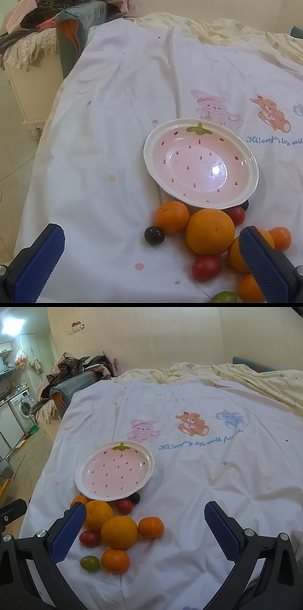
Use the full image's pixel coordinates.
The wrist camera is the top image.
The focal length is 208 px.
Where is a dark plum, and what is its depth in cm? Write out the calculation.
Position in the image: (154, 236)
Edges: (146, 228), (161, 243)
Apparent size = √((161 - 146)² + (243 - 228)²) = 21 px
Actual size ≈ 2.6 cm
Depth = focal length · actual size / apparent size = 208 · 2.6 / 21 = 25.8 cm
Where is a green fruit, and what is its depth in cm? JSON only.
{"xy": [222, 302], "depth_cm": 17.7}
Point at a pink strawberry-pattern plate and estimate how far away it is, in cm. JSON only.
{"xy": [249, 184], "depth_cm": 31.1}
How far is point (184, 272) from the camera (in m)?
0.220
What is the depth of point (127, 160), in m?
0.321
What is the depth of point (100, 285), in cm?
19.0
